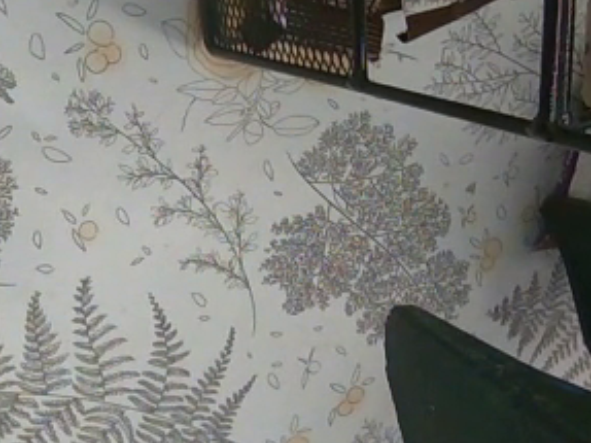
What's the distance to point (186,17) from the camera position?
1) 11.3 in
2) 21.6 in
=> 1
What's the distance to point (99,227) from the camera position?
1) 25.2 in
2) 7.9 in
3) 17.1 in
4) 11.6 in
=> 4
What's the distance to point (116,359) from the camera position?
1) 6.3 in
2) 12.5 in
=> 2
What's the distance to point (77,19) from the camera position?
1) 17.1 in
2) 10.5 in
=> 2
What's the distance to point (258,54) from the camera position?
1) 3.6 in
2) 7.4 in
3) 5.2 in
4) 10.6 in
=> 4
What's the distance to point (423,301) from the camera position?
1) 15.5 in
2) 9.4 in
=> 1
